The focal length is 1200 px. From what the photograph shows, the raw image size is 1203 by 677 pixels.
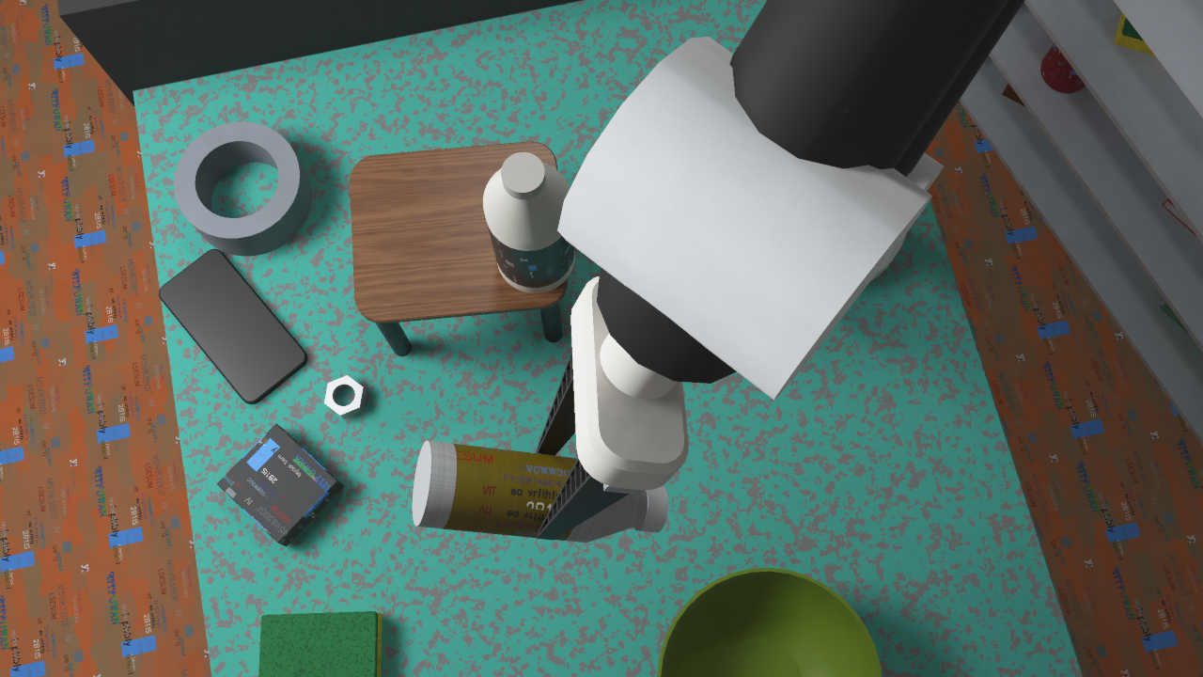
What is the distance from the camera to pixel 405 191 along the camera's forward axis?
3.287ft

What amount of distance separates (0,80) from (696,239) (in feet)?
6.10

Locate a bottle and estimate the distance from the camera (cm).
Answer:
[528, 224], 85.1 cm

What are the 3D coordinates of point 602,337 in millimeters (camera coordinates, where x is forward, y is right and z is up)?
(610, 1, 1)

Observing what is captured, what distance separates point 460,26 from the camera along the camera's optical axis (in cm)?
119.3

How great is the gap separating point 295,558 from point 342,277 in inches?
10.25

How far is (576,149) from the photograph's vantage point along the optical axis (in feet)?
3.80

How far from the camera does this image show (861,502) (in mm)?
1066

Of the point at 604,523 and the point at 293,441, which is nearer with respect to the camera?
the point at 604,523

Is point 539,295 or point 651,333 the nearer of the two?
point 651,333

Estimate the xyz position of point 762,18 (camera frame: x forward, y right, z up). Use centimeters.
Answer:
(48.0, 6.4, 12.8)

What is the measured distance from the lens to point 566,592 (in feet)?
3.43

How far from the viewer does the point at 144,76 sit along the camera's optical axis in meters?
1.16

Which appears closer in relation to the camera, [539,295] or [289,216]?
[539,295]

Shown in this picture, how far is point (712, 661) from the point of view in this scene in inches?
40.32

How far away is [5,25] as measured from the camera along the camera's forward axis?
6.550 feet

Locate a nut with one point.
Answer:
(339, 386)

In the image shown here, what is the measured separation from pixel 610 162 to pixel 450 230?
537mm

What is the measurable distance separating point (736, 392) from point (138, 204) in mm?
1215
